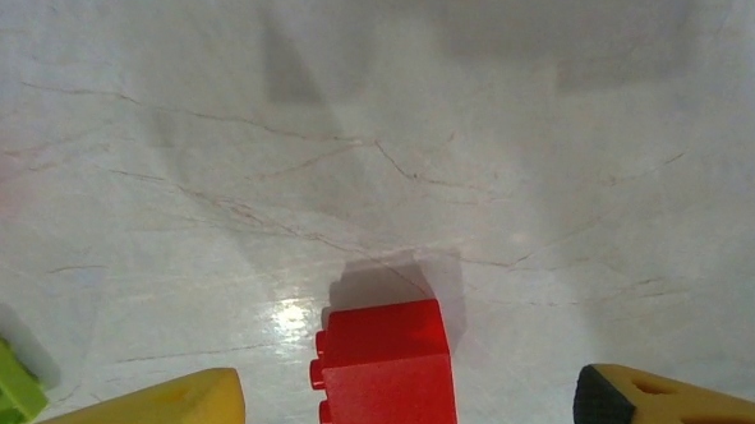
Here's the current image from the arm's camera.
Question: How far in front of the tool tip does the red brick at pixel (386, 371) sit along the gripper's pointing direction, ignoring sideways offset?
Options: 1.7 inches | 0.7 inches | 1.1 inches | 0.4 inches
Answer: 1.7 inches

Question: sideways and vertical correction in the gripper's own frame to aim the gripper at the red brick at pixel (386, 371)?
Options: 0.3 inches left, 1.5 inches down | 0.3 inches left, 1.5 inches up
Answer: 0.3 inches left, 1.5 inches down

